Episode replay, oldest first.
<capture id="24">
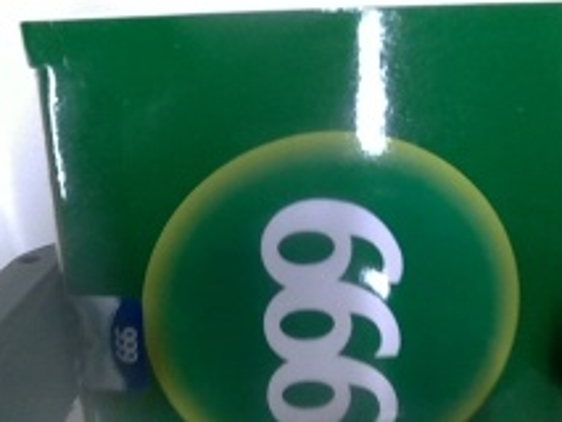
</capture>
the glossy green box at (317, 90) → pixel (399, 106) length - 1.1cm
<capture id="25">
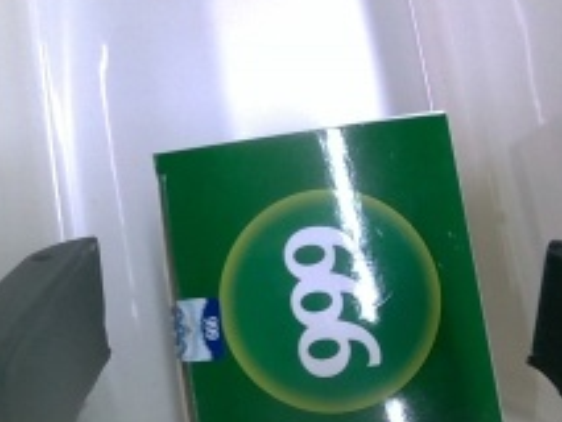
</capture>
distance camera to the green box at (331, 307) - 14.8cm
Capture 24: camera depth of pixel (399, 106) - 7.4cm
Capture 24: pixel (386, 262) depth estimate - 7.7cm
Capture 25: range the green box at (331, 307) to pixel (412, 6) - 13.9cm
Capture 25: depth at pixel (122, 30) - 23.1cm
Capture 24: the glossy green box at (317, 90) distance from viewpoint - 7.3cm
